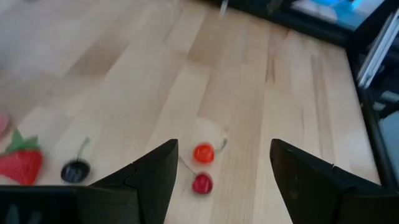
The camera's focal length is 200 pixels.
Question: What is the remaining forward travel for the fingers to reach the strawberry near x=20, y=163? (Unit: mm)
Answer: 58

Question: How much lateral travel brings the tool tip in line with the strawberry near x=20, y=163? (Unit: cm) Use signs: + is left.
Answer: 17

